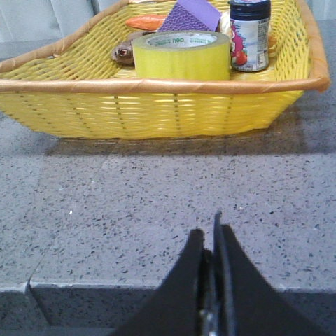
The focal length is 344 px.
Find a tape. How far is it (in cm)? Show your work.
Position in the image: (183, 55)
Edge pixels: (133, 55), (230, 55)
Apparent span = 230 − 133 = 97 px
True span ≈ 10.6 cm
Distance = focal length × true span ÷ apparent span = 344 × 10.6 ÷ 97 = 37.6 cm
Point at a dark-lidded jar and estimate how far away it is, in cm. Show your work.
Position in the image: (249, 33)
Edge pixels: (231, 36), (268, 36)
Apparent span = 268 − 231 = 37 px
True span ≈ 4.3 cm
Distance = focal length × true span ÷ apparent span = 344 × 4.3 ÷ 37 = 40.0 cm
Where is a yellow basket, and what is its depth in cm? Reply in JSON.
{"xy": [159, 105], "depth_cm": 26.9}
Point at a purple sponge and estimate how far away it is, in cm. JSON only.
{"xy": [190, 14], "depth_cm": 43.7}
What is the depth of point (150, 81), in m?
0.248
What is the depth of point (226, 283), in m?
0.080
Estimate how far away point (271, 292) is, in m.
0.076
